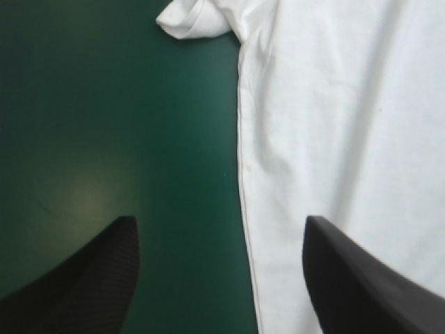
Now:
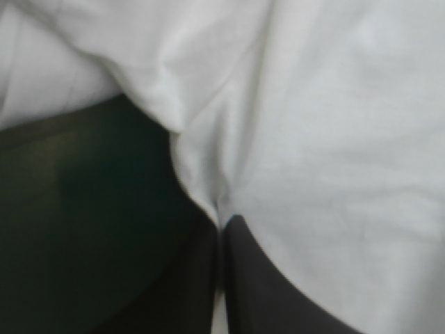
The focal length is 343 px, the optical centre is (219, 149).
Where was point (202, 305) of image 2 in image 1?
on the gripper
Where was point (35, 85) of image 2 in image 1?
[202, 26]
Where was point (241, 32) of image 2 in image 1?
[276, 15]
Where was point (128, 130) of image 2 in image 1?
[231, 46]
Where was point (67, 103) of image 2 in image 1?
[212, 33]
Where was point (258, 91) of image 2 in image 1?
[281, 35]
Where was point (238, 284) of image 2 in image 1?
on the gripper
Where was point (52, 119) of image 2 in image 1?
[205, 39]
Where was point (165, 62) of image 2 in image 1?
[248, 22]
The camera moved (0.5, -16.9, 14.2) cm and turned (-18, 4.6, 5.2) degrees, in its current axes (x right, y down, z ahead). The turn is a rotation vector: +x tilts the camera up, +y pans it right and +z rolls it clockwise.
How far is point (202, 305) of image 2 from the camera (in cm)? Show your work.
Match in image 1: it moves with the camera, so can't triangulate
Depth ≈ 6.8 cm
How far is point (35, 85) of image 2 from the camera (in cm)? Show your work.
Match in image 1: (202, 26)
Lens distortion: small
Without the rotation = (202, 26) rotated by (18, -4.6, -5.2) degrees = (149, -114)
Shift in y = -114 − 85 = -199 px
Pixels from centre = -114 − 149 = -263 px
Depth = (focal length × move down − pixels from centre × move ahead) ÷ shift = (343 × (-16.9) − (-263) × 14.2) ÷ (-199) = (-5796.7 − (-3734.6)) ÷ (-199) = -2062.1 ÷ (-199) = 10.4 cm
